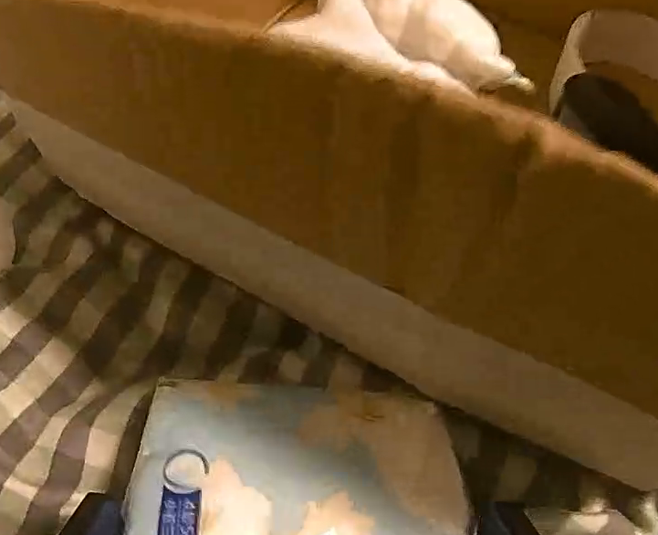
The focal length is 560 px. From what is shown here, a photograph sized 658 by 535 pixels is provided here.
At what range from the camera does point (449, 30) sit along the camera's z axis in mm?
165

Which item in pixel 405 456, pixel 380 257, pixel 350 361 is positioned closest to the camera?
pixel 380 257

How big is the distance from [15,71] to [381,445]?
12.4cm

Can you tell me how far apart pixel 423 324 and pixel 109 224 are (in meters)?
0.13

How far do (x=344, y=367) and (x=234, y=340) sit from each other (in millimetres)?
37

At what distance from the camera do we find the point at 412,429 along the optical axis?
0.12 meters

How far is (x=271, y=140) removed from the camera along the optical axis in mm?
85

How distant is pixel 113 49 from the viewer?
8.8 centimetres

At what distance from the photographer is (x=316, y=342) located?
0.17 m

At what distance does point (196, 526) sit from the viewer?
0.10 metres

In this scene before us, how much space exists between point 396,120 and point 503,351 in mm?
48

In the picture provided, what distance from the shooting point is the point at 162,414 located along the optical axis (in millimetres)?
120

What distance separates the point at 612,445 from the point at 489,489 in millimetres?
43

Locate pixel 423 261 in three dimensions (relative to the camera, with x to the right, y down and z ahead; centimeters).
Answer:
(1.5, -0.1, 8.7)

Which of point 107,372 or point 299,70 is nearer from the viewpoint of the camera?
point 299,70

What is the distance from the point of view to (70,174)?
0.16 meters

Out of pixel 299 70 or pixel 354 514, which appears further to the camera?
pixel 354 514

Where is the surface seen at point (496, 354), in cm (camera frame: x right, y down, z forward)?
(3.0, 1.5, 9.7)

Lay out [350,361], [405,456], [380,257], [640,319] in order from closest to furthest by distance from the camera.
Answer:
[640,319] → [380,257] → [405,456] → [350,361]

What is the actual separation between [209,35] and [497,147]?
42 mm

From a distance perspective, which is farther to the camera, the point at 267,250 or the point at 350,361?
the point at 350,361

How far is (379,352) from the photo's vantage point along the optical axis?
0.13 m

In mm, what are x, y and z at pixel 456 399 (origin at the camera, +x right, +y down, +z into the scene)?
(30, 30, 125)
